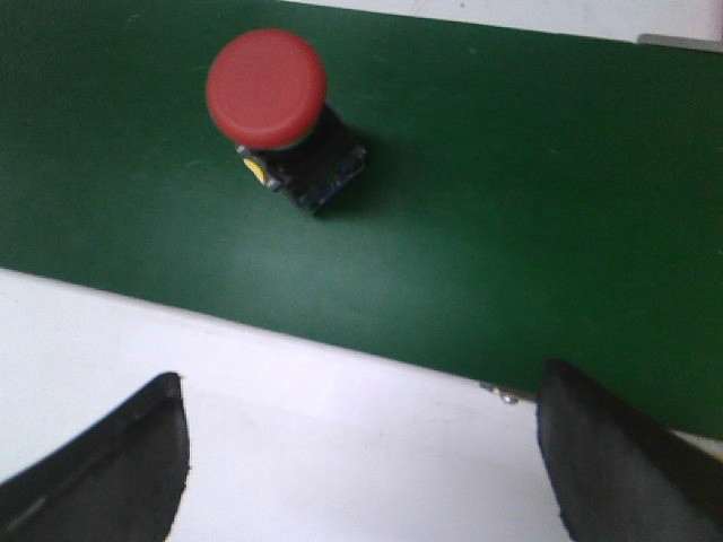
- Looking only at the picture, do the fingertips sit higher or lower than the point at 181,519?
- In the picture, the fingertips appear higher than the point at 181,519.
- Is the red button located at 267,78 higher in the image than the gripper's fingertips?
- Yes.
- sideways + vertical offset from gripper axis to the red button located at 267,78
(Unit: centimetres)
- Move the gripper 2.9 centimetres to the left and 6.3 centimetres up.
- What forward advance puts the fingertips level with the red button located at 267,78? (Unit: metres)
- About 0.069 metres along the axis.
